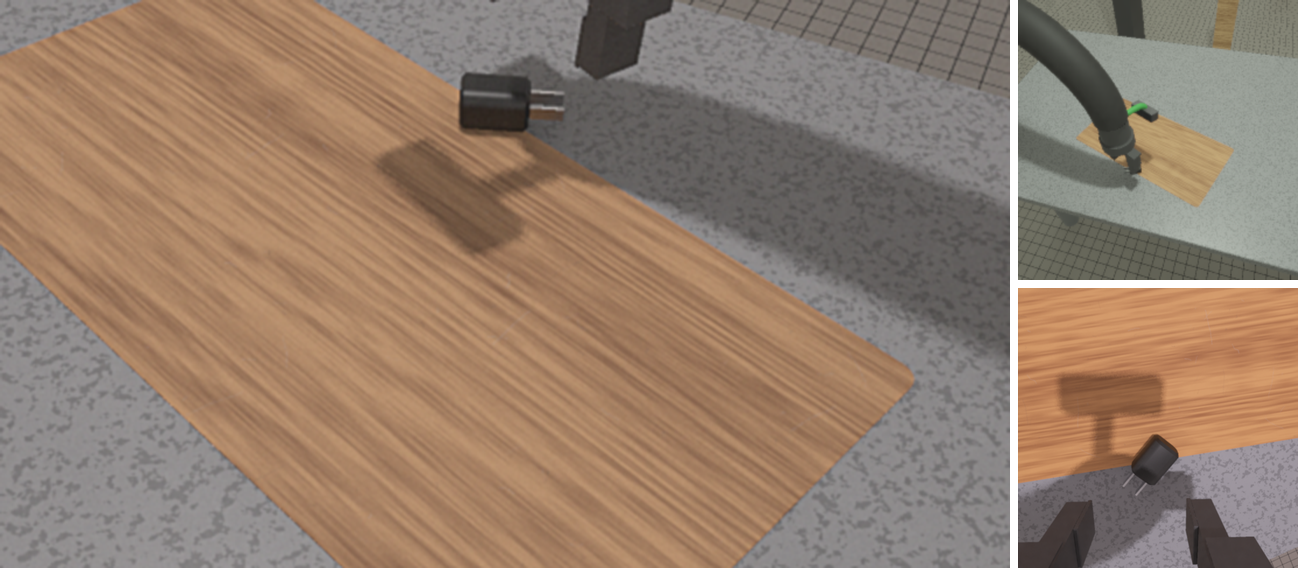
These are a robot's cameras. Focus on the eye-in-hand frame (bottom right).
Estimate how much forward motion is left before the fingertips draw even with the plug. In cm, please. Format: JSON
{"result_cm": 2.9}

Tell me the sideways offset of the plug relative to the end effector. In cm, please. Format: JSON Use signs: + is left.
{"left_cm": -0.8}

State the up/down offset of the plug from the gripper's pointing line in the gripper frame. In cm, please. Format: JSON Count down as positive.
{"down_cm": -2.3}

